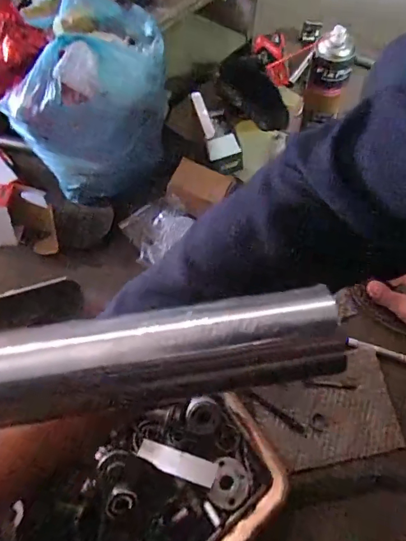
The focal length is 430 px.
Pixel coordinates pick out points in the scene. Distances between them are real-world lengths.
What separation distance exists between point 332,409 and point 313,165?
0.466 meters

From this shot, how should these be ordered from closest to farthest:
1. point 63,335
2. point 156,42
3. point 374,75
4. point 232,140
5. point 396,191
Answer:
point 63,335, point 396,191, point 374,75, point 156,42, point 232,140

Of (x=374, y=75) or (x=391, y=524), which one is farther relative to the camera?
(x=391, y=524)

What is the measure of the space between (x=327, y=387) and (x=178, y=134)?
1.743 feet

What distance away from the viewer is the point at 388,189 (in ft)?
0.722

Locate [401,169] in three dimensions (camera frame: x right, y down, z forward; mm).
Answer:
(105, -54, 215)

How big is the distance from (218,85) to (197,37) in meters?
0.228

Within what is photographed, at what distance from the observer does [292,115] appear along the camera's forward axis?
0.829 metres

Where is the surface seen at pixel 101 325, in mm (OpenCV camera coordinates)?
(-29, 15, 125)

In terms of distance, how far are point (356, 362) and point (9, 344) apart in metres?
0.587

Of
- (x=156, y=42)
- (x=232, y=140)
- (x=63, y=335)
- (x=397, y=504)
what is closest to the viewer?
(x=63, y=335)

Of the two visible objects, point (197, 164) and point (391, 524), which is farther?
point (197, 164)

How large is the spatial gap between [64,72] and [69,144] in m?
0.105

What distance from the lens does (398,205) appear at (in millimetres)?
222

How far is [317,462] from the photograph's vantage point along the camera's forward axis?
0.589 meters

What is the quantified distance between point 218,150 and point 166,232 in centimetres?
16.5

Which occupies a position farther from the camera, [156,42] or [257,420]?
[257,420]

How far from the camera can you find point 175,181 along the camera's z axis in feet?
2.191

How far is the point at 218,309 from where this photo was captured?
12.4 cm

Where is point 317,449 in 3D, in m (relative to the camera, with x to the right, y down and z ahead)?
(0.154, 0.236, 0.592)

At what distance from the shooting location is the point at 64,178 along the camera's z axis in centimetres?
66.7

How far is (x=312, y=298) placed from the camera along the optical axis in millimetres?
123

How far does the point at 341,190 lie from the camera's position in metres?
0.229
